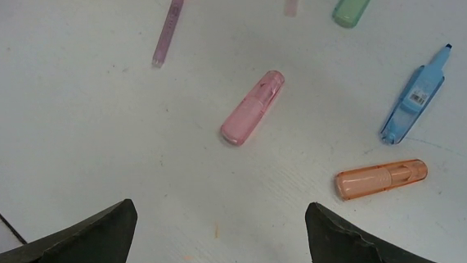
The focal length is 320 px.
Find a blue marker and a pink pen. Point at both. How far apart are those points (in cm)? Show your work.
Blue marker: at (426, 80), depth: about 30.4 cm
Pink pen: at (241, 123), depth: about 31.5 cm
Difference in the image plane: about 18.1 cm
Depth difference = 31.5 - 30.4 = 1.1 cm
Total distance = sqrt(difference in the image plane^2 + depth difference^2) = sqrt(18.1^2 + 1.1^2) = 18.1 cm
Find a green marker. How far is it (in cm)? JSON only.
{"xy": [352, 5], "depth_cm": 32.1}
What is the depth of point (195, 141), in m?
0.329
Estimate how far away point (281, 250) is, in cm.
30.8
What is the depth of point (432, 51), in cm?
32.0
